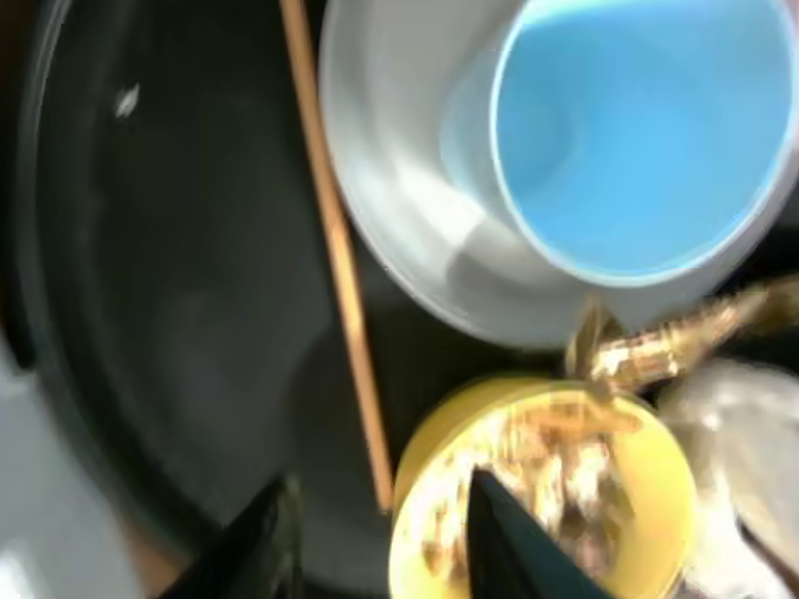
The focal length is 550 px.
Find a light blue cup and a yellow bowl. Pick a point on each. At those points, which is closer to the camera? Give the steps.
Light blue cup: at (621, 112), depth ~ 18.6 cm
Yellow bowl: at (655, 538), depth ~ 22.4 cm
Comparison: 18.6 < 22.4
Answer: light blue cup
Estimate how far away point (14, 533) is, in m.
0.157
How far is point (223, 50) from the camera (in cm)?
18.4
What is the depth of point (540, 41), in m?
0.196
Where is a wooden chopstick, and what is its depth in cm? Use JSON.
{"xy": [306, 63], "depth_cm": 18.9}
